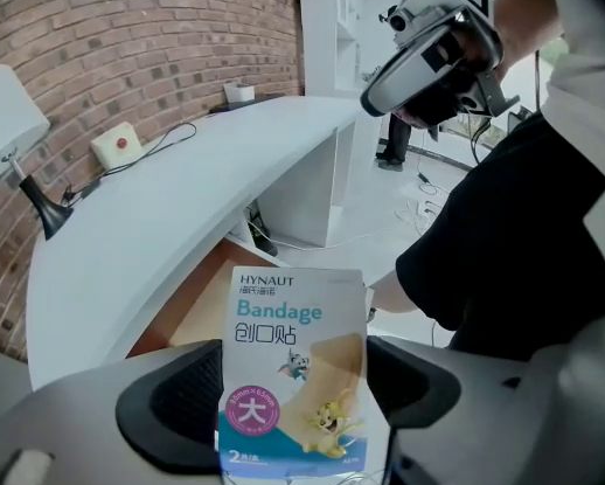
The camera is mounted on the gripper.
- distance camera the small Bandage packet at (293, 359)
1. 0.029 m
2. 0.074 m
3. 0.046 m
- 2.
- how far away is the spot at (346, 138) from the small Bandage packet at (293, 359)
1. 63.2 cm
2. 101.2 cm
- 2.
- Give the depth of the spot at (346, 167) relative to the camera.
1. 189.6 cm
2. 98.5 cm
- 2.
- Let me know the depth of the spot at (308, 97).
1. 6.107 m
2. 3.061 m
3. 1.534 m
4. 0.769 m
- 4.
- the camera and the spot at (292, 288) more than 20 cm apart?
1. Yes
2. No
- 2.
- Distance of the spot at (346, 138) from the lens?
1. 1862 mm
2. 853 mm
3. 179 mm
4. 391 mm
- 2.
